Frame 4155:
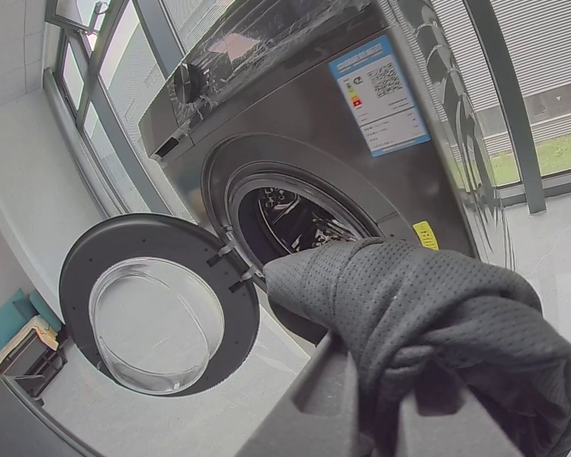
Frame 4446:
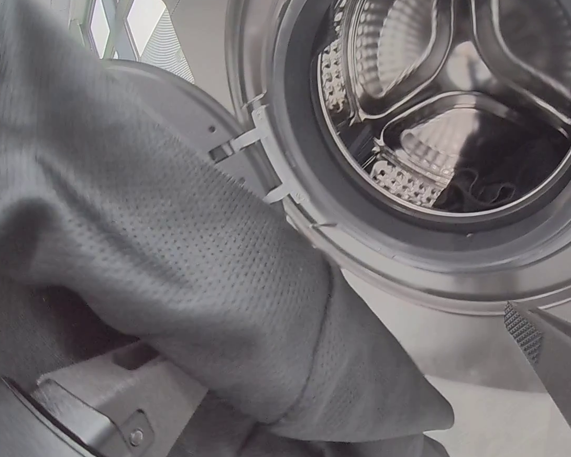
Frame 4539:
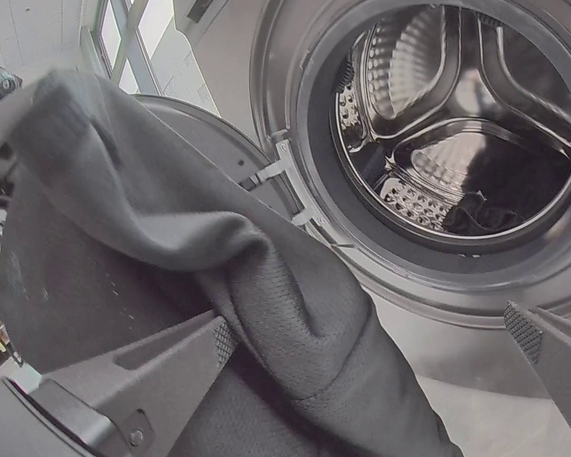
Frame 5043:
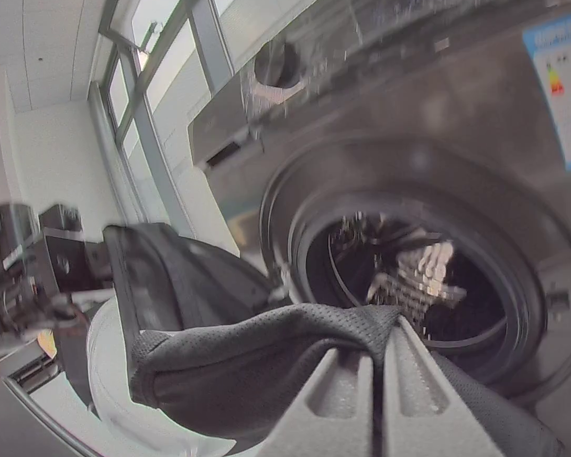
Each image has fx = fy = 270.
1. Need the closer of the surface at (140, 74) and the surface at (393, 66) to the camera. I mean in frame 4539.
The surface at (393, 66) is nearer.
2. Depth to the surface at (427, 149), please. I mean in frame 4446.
474 mm from the camera.
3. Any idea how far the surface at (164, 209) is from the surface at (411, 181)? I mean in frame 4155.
Somewhere around 2818 mm.
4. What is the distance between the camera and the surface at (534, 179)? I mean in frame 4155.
It's about 636 mm away.
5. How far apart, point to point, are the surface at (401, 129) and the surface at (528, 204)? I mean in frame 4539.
~310 mm
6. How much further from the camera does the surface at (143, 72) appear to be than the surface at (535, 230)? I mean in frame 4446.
I'd say 105 mm.
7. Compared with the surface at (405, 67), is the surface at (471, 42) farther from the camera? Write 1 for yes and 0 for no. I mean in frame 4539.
0
